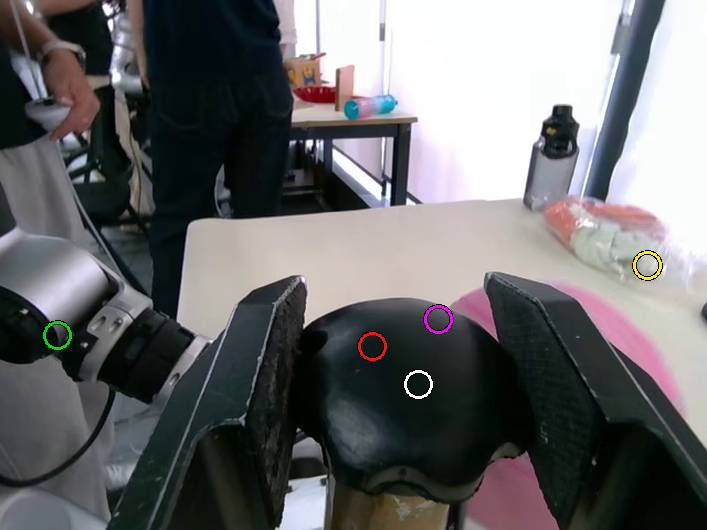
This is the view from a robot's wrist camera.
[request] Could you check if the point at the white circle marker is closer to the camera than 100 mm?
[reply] yep
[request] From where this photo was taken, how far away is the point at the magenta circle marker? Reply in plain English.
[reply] From the viewpoint of this photo, the point at the magenta circle marker is 85 mm away.
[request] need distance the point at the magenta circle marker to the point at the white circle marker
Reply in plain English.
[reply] The point at the magenta circle marker and the point at the white circle marker sit about 17 mm from each other.
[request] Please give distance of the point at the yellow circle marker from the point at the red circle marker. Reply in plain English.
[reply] The distance of the point at the yellow circle marker from the point at the red circle marker is about 637 mm.
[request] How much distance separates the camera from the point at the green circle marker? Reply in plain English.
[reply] The point at the green circle marker has a depth from the camera of 276 mm.
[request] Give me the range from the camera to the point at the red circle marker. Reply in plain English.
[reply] The camera's distance to the point at the red circle marker comes out to 78 mm.
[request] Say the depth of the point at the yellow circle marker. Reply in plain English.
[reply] The point at the yellow circle marker lies at roughly 579 mm from the camera.
